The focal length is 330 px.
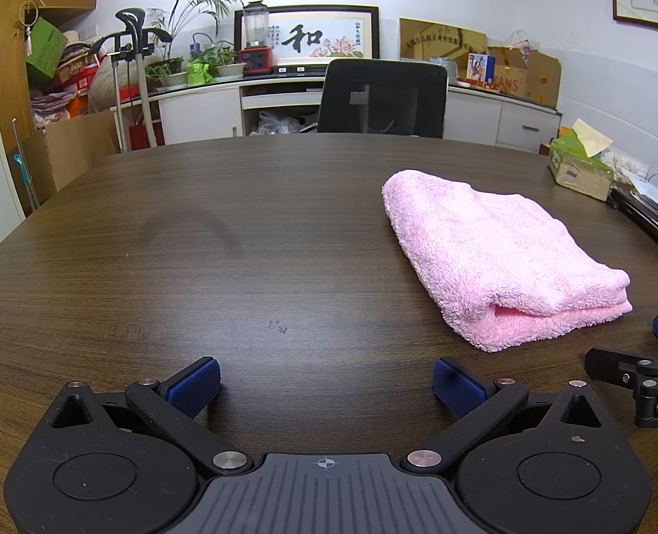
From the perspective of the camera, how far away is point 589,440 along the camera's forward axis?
0.049m

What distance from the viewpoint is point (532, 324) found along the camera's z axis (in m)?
0.158

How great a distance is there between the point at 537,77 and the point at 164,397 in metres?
1.983

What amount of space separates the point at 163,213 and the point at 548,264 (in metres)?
0.339

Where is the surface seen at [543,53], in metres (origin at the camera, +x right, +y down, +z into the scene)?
(1.235, -1.267, 1.302)

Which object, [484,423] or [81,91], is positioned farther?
[81,91]

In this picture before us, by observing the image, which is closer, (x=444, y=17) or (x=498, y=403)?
(x=498, y=403)

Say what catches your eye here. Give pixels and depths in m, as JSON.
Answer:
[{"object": "towel", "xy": [497, 255], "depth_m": 0.188}]

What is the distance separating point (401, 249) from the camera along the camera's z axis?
0.242m

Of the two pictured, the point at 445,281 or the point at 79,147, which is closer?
the point at 445,281

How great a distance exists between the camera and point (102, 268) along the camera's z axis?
225mm

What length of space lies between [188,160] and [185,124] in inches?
45.44

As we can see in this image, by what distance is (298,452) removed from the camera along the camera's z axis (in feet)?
0.391

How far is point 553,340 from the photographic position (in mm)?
165

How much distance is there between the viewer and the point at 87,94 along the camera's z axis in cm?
134.3

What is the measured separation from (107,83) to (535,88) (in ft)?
7.505

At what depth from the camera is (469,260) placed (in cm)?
16.8

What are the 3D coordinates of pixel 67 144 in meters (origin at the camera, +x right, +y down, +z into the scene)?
(-1.173, -0.572, 1.060)
